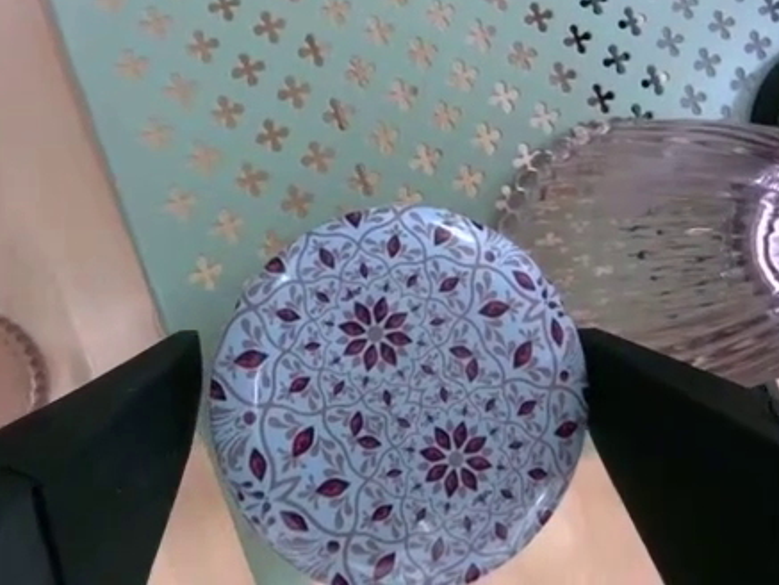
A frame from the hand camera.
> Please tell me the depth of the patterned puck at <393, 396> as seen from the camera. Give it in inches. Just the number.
3.5
